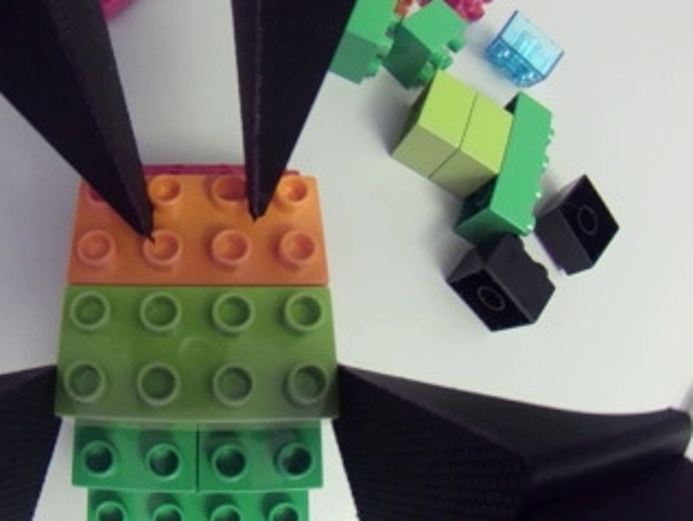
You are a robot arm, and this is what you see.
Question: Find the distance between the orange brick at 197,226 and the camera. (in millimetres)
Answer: About 116 mm.

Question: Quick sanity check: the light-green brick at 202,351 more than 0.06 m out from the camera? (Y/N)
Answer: Y.

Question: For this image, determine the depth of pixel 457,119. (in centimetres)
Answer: I'd say 19.0 cm.

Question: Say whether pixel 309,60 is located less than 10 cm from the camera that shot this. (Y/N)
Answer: Y.

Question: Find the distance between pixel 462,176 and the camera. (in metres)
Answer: Somewhere near 0.202 m.

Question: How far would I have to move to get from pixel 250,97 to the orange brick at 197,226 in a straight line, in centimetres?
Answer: Around 3.8 cm, point to point.

